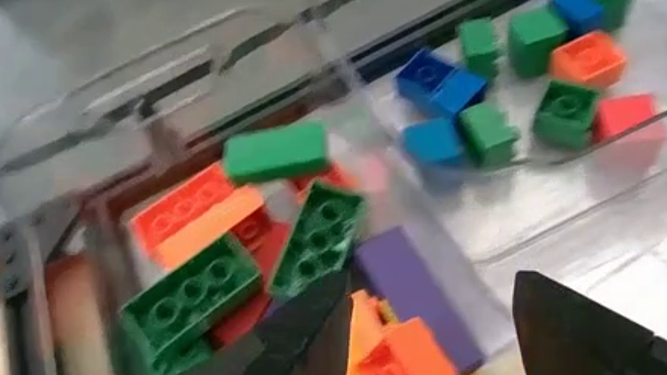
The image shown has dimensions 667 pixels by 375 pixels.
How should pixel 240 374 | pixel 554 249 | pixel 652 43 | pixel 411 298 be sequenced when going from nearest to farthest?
pixel 240 374
pixel 411 298
pixel 554 249
pixel 652 43

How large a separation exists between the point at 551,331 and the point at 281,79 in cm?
31.9

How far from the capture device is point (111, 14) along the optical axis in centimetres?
225.5

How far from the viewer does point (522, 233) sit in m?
0.277

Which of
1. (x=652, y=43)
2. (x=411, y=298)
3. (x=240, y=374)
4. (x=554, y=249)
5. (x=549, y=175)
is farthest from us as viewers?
(x=652, y=43)

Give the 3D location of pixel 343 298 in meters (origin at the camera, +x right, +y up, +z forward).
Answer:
(0.002, -0.021, 0.091)

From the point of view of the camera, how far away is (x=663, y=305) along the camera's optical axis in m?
0.236

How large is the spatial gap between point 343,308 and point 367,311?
0.131 meters

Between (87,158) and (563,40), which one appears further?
(87,158)

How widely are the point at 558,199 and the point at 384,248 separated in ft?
0.383

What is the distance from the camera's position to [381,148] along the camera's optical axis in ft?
1.095

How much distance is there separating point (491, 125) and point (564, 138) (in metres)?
0.050

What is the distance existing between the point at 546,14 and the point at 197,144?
25.5 cm

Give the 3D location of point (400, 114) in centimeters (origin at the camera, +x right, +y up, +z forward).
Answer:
(4.8, 5.1, 34.5)

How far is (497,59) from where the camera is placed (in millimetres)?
348

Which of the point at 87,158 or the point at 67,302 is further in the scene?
the point at 87,158

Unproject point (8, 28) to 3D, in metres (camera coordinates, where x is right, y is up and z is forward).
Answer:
(-1.481, 0.725, 2.396)

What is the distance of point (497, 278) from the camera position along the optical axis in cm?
26.6

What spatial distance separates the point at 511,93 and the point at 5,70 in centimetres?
243.8

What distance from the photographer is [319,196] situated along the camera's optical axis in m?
0.274

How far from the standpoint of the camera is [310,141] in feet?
0.986

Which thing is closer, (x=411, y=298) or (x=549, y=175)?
(x=411, y=298)

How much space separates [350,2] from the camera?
0.416 m
